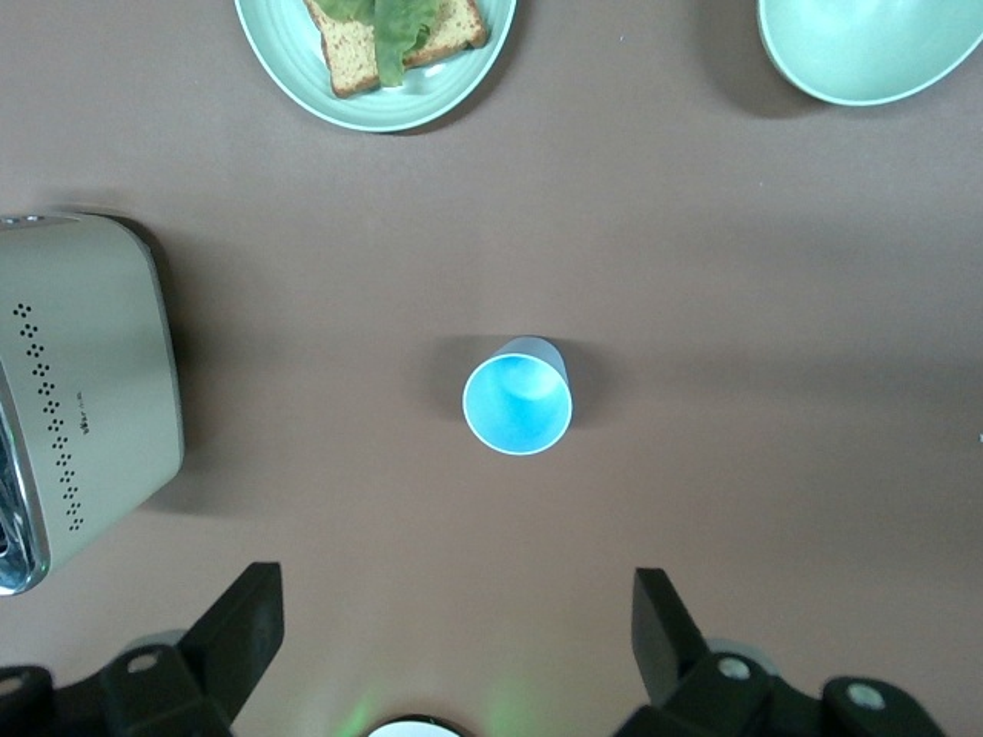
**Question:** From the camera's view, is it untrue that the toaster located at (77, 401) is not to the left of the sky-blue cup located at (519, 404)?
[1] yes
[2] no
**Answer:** [1] yes

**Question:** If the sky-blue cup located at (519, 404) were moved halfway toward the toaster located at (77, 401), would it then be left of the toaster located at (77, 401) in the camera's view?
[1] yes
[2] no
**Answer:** [2] no

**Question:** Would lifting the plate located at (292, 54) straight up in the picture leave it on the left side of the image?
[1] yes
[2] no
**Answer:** [1] yes

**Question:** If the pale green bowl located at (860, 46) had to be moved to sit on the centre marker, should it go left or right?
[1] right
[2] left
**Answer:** [2] left

